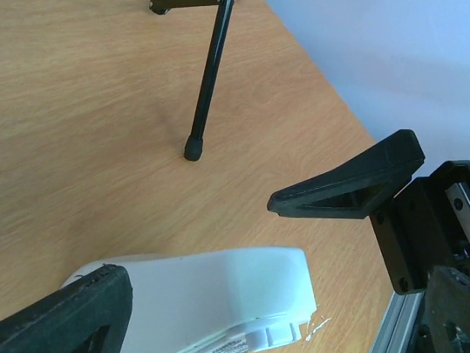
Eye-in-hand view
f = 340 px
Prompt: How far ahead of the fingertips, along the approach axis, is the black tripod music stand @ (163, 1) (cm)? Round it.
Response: 37 centimeters

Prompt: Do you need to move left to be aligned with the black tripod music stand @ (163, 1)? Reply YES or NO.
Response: YES

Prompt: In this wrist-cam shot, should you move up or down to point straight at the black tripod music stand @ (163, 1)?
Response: up

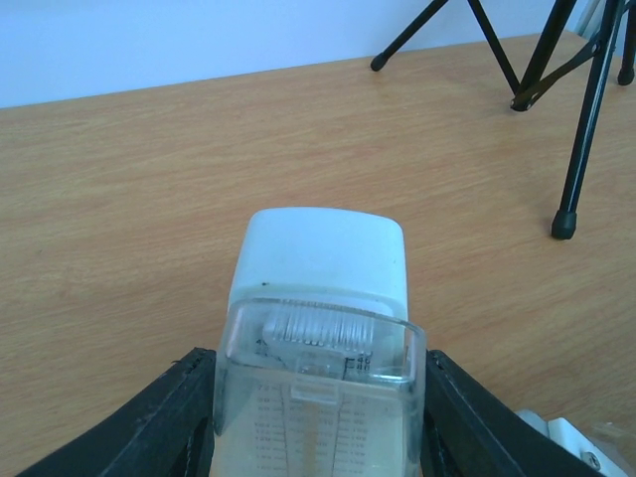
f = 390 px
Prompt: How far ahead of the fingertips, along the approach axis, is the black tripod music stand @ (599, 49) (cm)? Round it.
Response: 28 centimeters

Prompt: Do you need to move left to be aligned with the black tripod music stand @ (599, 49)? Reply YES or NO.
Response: NO

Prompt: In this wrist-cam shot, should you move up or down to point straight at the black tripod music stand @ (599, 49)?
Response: up

